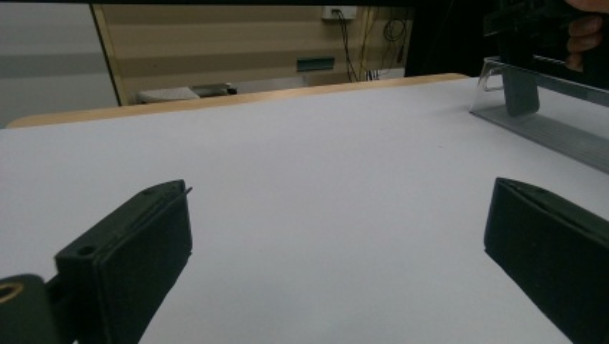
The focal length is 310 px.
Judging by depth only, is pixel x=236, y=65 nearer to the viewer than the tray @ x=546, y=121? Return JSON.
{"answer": false}
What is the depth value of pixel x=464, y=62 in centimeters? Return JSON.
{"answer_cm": 126.2}
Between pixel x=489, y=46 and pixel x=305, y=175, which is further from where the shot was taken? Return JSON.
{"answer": "pixel x=489, y=46"}
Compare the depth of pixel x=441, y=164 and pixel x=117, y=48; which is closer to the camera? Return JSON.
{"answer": "pixel x=441, y=164"}
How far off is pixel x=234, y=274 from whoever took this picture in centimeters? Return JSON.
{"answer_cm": 18.7}
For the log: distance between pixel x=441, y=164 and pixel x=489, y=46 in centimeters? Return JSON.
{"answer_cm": 111.4}
